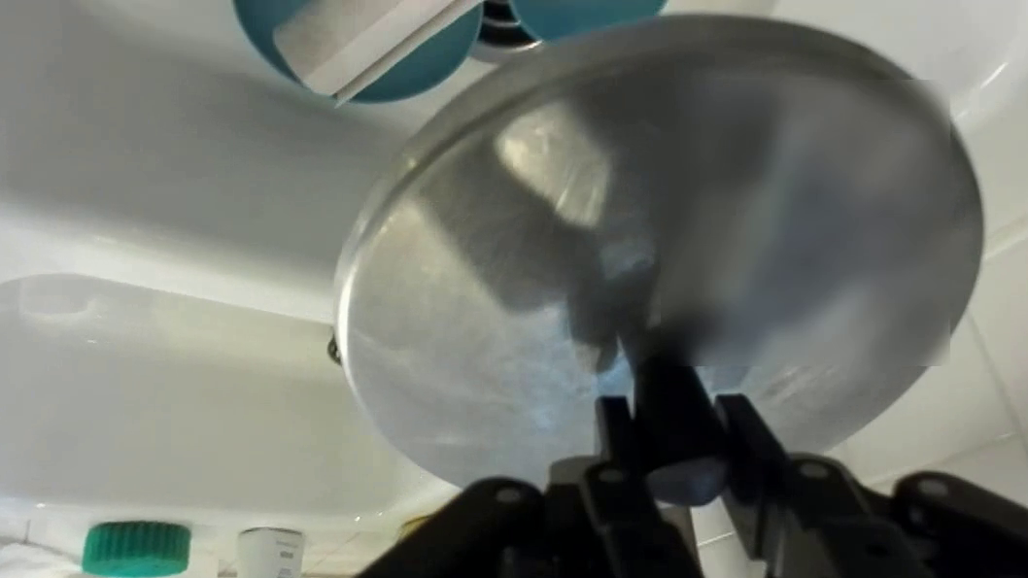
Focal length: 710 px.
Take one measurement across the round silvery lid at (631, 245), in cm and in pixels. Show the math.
Physical size ≈ 14.0 cm
Endpoints: (336, 277), (981, 209)
Apparent size = √((981 − 336)² + (277 − 209)²) = 649 px
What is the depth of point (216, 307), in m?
0.763
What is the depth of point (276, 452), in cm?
81.8
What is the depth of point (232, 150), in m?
0.467
